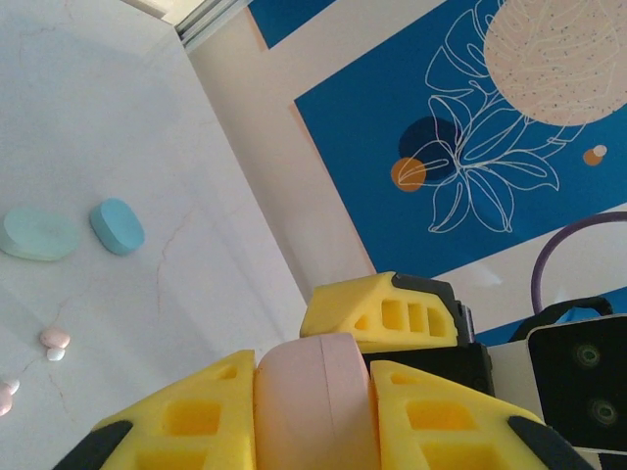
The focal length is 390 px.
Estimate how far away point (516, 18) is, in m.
0.60
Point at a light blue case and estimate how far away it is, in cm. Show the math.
Position in the image: (118, 225)
Edge pixels: (101, 203), (132, 250)
Size in pixels = sqrt((132 - 101)^2 + (250 - 203)^2) = 56 px
True size ≈ 5.7 cm
Distance from the camera = focal length * true size / size in pixels = 390 * 5.7 / 56 = 39.7 cm
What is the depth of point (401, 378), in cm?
8.0
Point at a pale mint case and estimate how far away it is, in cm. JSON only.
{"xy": [37, 235], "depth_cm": 32.6}
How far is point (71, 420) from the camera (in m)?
0.31
